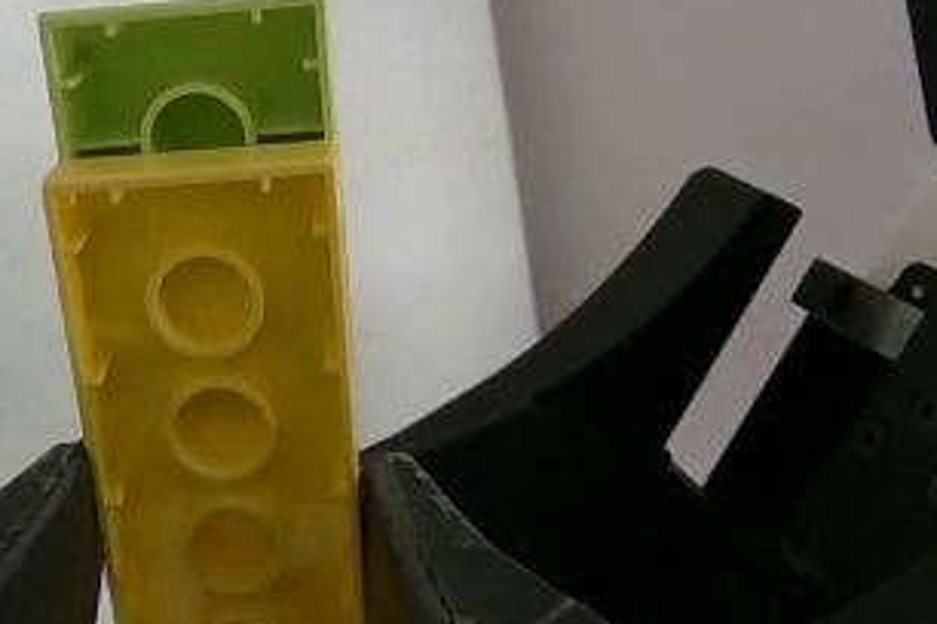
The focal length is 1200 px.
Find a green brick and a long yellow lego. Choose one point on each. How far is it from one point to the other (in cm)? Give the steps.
Green brick: pixel (191, 74), depth ≈ 13.6 cm
Long yellow lego: pixel (200, 258), depth ≈ 13.3 cm
Offset in the image plane ≈ 2.1 cm
Depth offset = 13.6 − 13.3 = 0.3 cm
Distance = √(offset in the image plane² + depth offset²) = √(2.1² + 0.3²) = 2.1 cm
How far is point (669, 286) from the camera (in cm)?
20.0
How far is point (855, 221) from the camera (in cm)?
63.7
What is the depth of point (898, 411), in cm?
17.6
